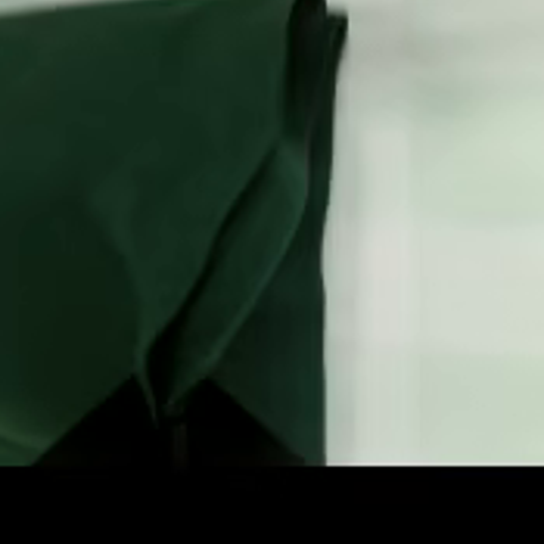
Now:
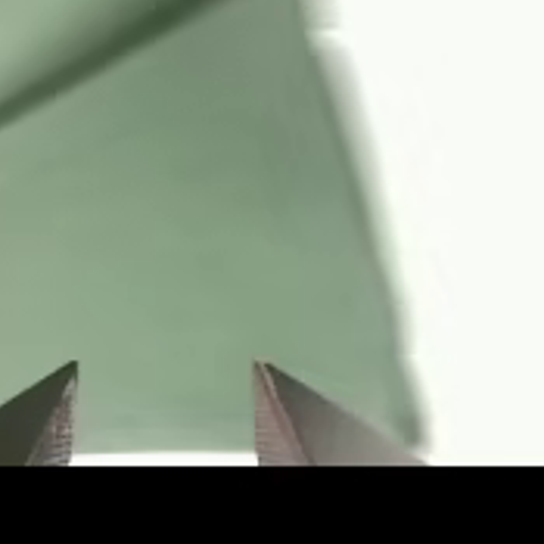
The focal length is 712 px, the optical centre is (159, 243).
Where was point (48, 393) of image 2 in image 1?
on the gripper
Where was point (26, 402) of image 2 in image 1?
on the gripper
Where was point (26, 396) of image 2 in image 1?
on the gripper
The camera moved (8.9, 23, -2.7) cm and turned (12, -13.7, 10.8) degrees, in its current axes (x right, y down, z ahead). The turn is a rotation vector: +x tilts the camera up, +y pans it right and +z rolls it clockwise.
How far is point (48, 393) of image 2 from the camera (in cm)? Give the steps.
Same point in image 1: it moves with the camera, so can't triangulate
Estimated depth: about 16.8 cm
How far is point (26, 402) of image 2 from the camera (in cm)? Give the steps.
Same point in image 1: it moves with the camera, so can't triangulate
Estimated depth: about 16.3 cm
